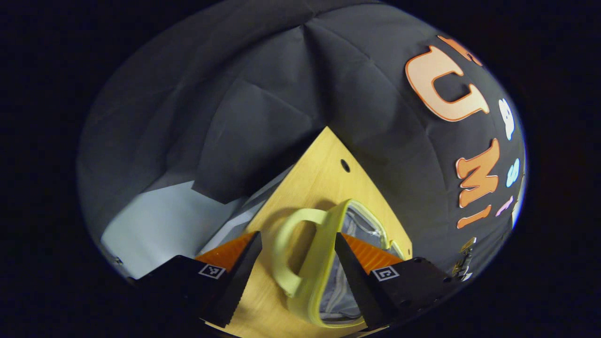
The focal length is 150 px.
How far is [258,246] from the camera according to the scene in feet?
0.411

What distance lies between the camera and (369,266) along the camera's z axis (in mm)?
75

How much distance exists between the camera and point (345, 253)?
106mm

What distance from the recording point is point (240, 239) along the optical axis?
115 mm

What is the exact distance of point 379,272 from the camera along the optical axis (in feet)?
0.197

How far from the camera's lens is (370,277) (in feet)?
0.200

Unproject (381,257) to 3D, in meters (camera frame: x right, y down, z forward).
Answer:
(0.061, 0.072, 0.084)

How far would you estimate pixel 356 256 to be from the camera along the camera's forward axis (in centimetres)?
9.1

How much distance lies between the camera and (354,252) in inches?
3.84

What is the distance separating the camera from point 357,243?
0.111m
